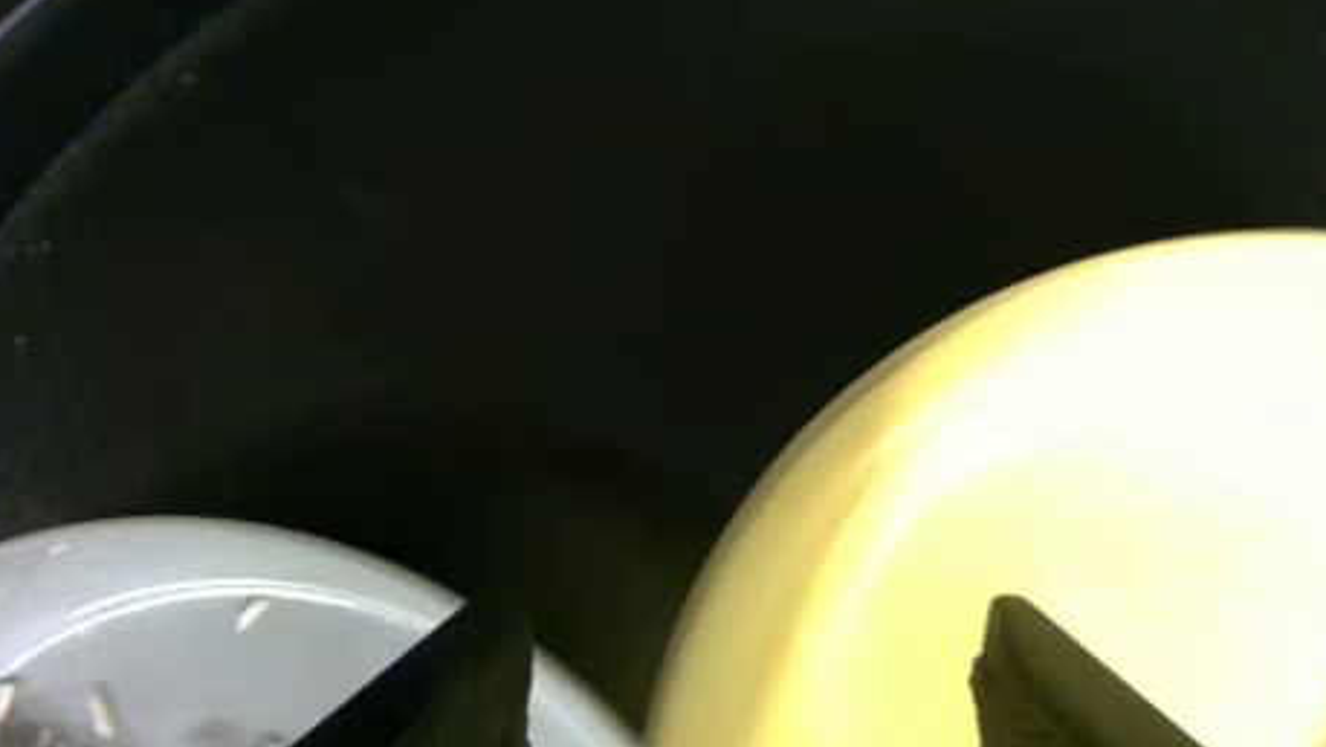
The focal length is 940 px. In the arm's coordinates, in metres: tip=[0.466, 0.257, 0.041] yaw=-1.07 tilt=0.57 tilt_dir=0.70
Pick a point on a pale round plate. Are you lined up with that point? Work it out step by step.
Pale round plate: pixel (96, 606)
Spot straight below the gripper: (745, 640)
Error right in the image ≈ -0.107 m
Error up in the image ≈ -0.008 m (measured in the arm's xy plane; from this camera angle, the point appears above the landing spot)
Image right, in the arm's axes = (cos(yaw), sin(yaw)) = (cos(-1.07), sin(-1.07)) = (0.480, -0.877)
Image up, in the arm's axes = (-sin(yaw), cos(yaw)) = (0.877, 0.480)
Move = error right × image right + error up × image up = -0.107 × (0.480, -0.877) + (-0.008) × (0.877, 0.480) = (-0.058, 0.090) m
Goal = tip + move = (0.466, 0.257) + (-0.058, 0.090) = (0.408, 0.347) m
Length of the move = √((-0.058)² + 0.090²) = 0.107 m
Lined up (within 0.02 m)? 0.107 ≥ 0.02, so no
